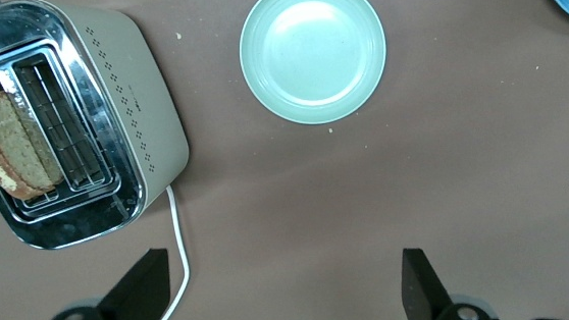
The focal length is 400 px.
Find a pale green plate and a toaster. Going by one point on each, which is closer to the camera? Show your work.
Pale green plate: at (311, 50), depth ~ 55.1 cm
Toaster: at (125, 93), depth ~ 42.9 cm
Depths: 42.9 < 55.1
Closer to the camera: toaster
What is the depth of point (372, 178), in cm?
59.2
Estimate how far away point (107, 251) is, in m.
0.60
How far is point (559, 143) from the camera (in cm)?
58.7
